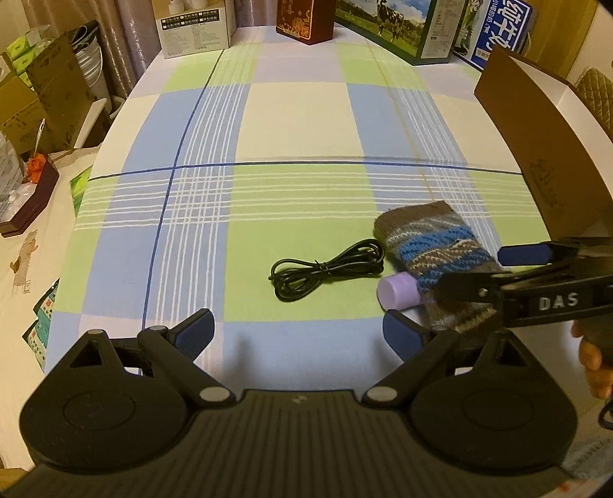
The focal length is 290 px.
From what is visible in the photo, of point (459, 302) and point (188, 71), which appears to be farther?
point (188, 71)

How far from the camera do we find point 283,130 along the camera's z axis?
32.9 cm

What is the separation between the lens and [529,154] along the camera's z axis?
11.80 inches

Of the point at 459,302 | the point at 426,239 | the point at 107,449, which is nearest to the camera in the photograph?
the point at 107,449

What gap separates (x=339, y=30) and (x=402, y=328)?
0.65 m

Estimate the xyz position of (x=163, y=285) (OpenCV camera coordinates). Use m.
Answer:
(-0.120, 0.037, 0.231)

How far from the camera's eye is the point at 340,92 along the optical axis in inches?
14.73

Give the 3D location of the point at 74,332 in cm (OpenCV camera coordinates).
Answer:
(-21.4, 8.4, 20.0)

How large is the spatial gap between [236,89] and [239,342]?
34.6 centimetres

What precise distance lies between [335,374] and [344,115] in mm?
308

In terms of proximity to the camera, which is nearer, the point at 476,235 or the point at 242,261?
the point at 242,261

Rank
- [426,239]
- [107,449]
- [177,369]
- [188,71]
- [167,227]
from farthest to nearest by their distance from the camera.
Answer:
1. [188,71]
2. [167,227]
3. [426,239]
4. [177,369]
5. [107,449]

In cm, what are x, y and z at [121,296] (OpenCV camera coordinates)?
(-16.4, 4.8, 22.3)

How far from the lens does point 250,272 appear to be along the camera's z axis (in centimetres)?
24.1

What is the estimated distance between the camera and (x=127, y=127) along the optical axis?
1.091ft

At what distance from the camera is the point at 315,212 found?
0.900ft

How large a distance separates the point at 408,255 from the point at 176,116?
34.1 centimetres

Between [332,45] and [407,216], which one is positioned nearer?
[407,216]

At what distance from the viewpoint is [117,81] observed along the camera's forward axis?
1124mm

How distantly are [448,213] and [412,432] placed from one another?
9.47 inches

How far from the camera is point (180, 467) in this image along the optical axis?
1.42 inches

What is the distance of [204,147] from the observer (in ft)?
1.02

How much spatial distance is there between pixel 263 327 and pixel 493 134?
441 mm
